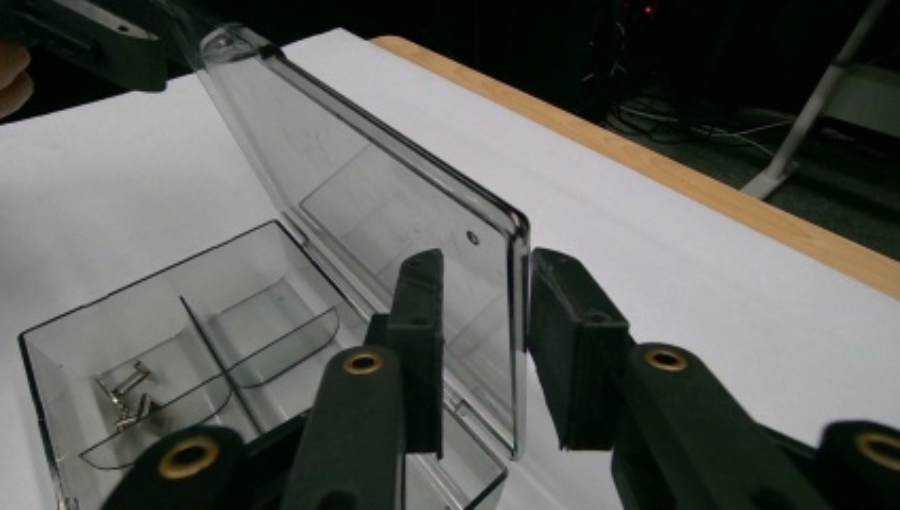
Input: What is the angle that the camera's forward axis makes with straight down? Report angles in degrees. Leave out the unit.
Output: 45
